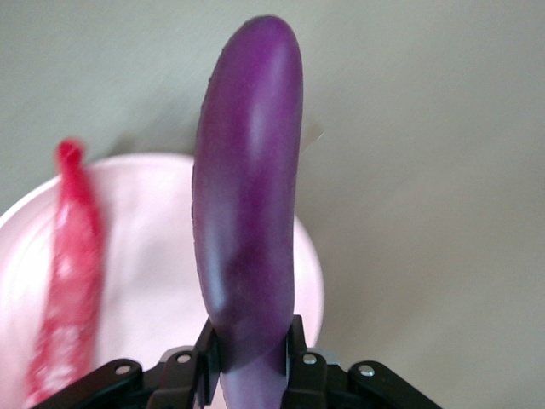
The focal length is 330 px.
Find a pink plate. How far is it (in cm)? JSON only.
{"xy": [154, 313], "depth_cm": 21.0}
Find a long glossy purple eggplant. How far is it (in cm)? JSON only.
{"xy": [247, 151], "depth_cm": 10.0}
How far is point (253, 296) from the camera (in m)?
0.118
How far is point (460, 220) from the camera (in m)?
0.262
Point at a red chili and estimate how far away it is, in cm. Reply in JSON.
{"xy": [65, 342], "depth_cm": 19.1}
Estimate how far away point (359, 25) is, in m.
0.210
